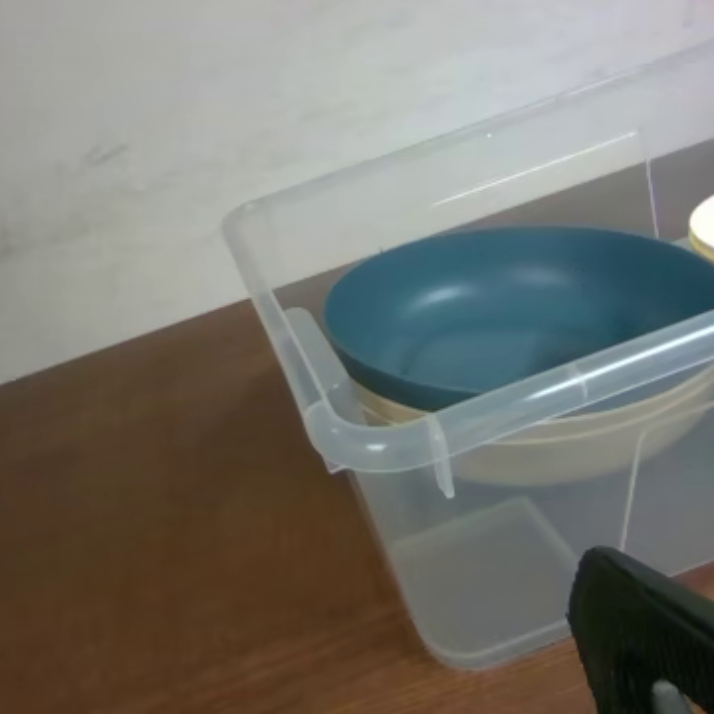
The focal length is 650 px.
I want to know how far the container at (607, 157) is from the camera.
17.0 inches.

Measure the gap from the fingertips to the blue bowl at (471, 308).
14.0 inches.

Which direction and how far sideways to align the fingertips with the container at (607, 157)?
Right by 8.9 inches.

